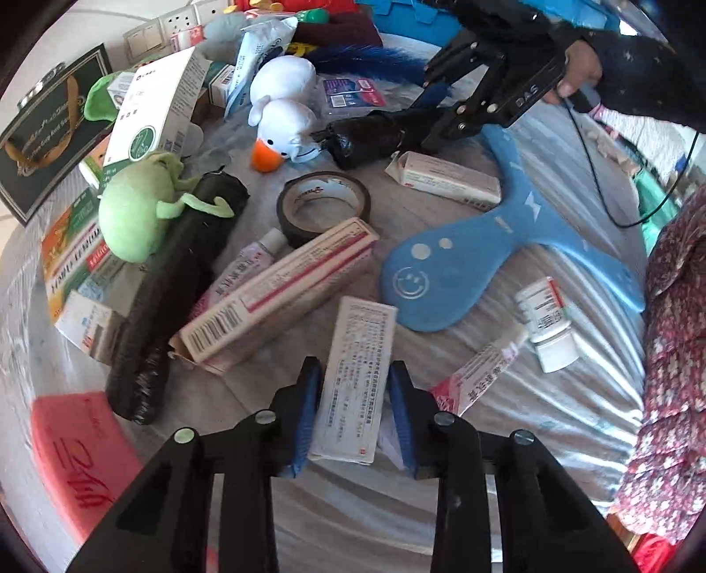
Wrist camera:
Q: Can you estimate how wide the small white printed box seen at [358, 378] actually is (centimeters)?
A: 2.6 centimeters
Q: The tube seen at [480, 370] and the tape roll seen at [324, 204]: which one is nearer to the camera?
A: the tube
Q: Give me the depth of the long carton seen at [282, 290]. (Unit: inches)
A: 4.4 inches
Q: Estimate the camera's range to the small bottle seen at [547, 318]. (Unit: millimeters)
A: 120 millimeters
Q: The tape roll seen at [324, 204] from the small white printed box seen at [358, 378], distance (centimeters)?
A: 11.0 centimeters
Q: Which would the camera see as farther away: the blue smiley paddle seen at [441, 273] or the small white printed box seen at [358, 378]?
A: the blue smiley paddle
